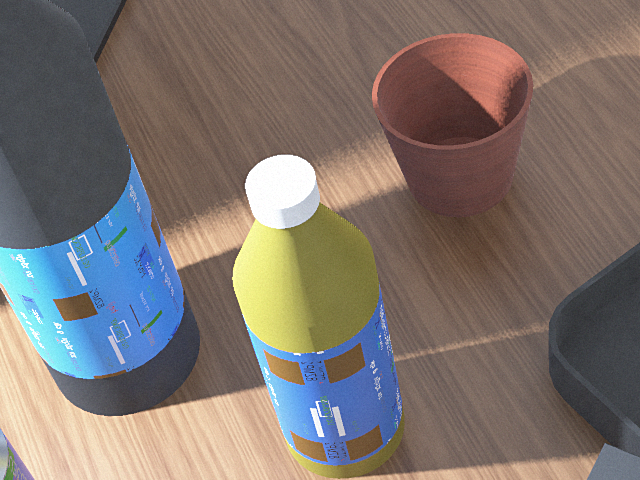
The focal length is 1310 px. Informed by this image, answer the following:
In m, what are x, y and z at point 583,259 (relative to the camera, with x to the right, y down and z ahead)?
(0.152, 0.011, 0.757)

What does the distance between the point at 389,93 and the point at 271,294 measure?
23.3cm

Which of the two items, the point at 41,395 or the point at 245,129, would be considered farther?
the point at 245,129

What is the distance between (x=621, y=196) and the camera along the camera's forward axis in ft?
2.56

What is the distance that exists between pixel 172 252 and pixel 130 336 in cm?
12.6

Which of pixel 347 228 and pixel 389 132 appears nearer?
pixel 347 228

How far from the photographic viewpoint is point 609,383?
0.70m

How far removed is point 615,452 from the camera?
0.62 meters

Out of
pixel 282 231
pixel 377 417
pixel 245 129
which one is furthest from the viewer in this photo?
pixel 245 129

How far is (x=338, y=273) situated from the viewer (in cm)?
57.8

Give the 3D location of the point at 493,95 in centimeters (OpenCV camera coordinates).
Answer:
(10.5, -8.7, 79.1)

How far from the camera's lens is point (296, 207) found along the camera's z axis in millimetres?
547

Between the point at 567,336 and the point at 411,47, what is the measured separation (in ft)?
0.63

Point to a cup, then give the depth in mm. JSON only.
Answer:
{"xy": [455, 110], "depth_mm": 810}

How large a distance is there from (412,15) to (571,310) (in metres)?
0.28

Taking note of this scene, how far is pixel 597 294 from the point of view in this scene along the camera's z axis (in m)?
0.72

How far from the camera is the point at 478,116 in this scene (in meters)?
0.81

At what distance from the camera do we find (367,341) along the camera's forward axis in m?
0.61
